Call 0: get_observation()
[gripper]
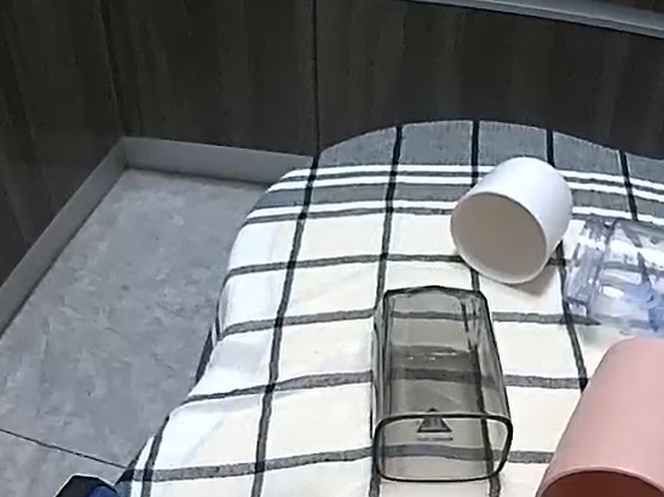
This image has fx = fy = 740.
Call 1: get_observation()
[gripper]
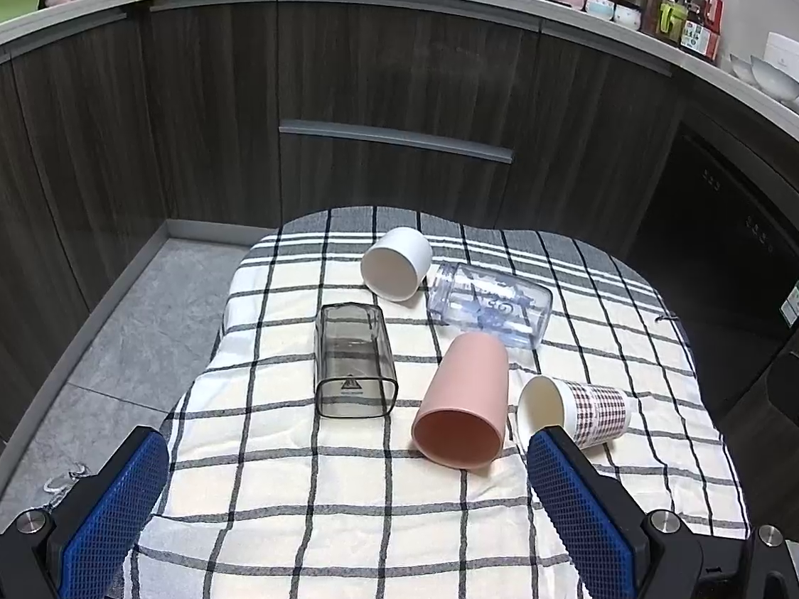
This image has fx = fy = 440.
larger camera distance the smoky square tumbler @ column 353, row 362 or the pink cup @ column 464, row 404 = the smoky square tumbler
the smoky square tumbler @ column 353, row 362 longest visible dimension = 0.106 m
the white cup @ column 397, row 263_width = 0.065 m
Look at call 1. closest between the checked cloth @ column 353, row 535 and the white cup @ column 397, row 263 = the checked cloth
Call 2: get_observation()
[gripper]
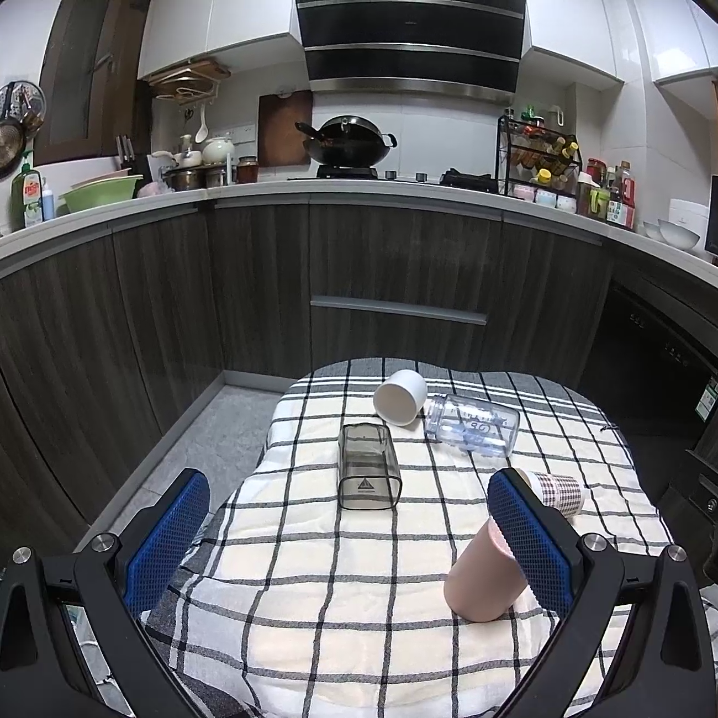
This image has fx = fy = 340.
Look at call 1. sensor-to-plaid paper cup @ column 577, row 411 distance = 0.309 m
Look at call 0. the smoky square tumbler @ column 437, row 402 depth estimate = 0.406 m
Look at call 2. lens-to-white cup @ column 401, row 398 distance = 0.461 m
